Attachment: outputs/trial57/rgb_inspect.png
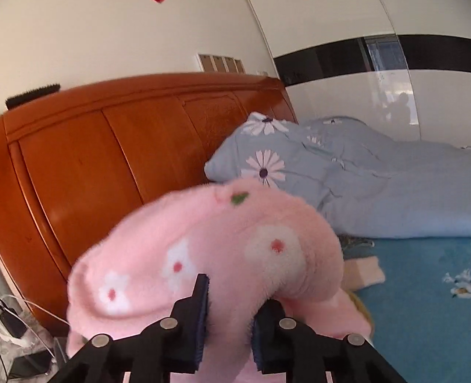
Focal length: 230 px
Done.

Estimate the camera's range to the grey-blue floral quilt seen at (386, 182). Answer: 649 mm.
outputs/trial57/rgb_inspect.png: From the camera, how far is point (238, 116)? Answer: 1107 mm.
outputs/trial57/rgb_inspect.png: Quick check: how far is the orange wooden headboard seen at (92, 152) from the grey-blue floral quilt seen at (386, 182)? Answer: 924 mm.
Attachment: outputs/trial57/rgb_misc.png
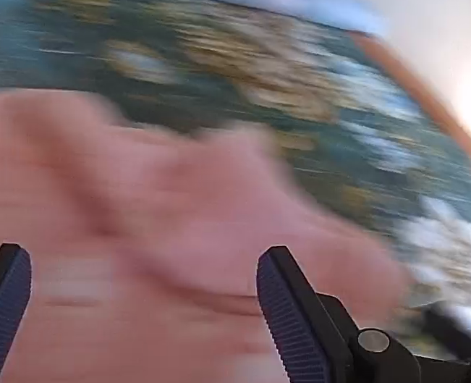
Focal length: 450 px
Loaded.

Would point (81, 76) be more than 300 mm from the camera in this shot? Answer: Yes.
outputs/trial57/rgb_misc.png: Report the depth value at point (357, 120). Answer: 653 mm.
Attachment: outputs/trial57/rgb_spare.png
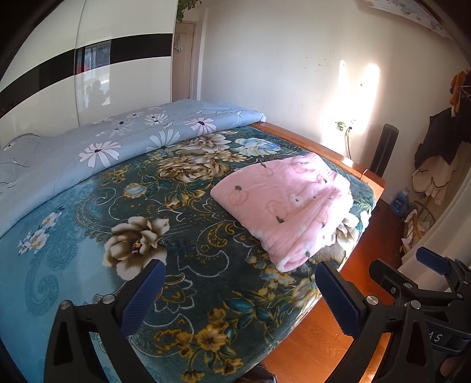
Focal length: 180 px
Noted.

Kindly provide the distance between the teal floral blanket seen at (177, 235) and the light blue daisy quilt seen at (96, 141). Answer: 734 mm.
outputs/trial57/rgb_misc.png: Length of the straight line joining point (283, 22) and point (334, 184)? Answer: 469 mm.
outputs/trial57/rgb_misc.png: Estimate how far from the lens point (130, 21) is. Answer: 545 mm.
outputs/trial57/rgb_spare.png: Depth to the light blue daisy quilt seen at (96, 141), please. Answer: 640 mm.
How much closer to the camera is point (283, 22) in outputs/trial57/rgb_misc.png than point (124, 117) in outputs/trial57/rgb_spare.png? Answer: 176 mm.
